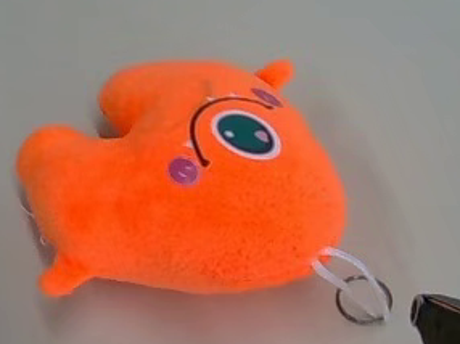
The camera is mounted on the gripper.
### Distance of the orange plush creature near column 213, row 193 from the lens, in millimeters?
About 185 mm

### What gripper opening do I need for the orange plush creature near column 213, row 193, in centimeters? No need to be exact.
About 10 cm

